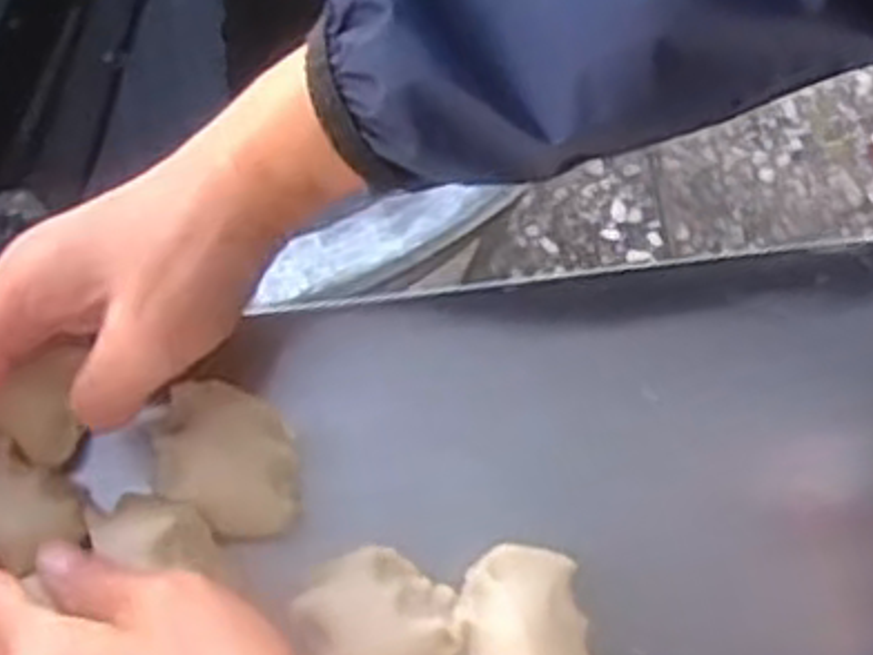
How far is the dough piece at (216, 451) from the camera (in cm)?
39.2
